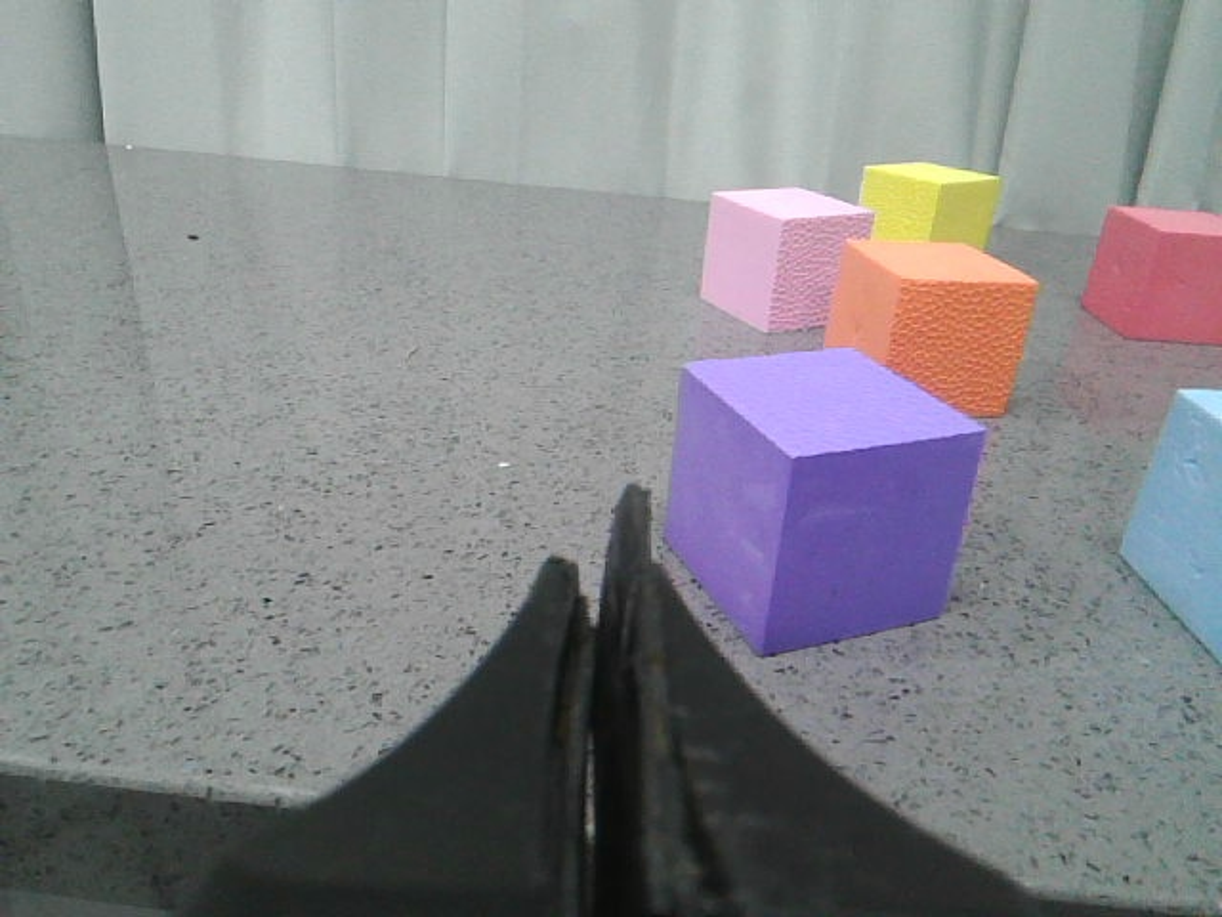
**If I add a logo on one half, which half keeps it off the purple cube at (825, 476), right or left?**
Left

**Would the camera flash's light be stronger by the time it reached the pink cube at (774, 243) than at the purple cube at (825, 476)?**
No

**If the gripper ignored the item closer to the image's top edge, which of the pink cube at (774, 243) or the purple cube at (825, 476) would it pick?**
The purple cube

